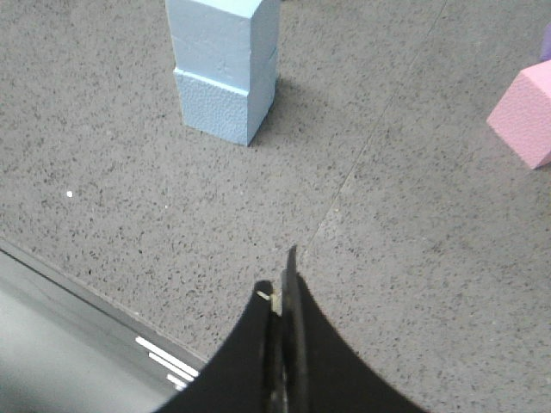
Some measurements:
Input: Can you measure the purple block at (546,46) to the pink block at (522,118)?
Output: 5.9 inches
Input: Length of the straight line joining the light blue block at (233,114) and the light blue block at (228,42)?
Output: 2.5 inches
